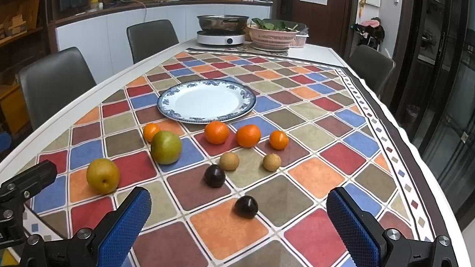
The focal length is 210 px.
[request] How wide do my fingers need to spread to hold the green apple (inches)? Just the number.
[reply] 1.8
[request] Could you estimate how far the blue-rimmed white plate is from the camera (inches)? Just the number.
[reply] 19.2
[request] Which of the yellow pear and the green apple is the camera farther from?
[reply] green apple
